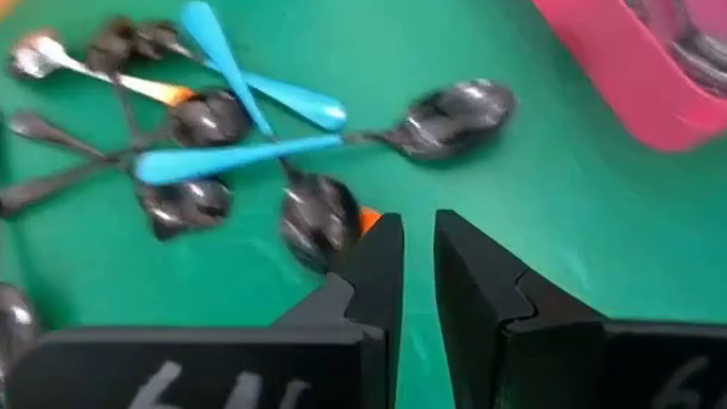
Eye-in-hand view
<question>With a barrier placed midway between the dark metal spoon at <721, 66> and the blue handle at <167, 166>, which side of it in the image, left or right, would the arm reach to grab the blue handle at <167, 166>? Answer in JSON.</question>
<answer>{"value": "left"}</answer>
<question>If someone wants to set a spoon beside the blue handle at <167, 166> on the side opposite the gripper, which side, right or left, in the camera's view should they use? Answer in JSON.</question>
<answer>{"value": "left"}</answer>
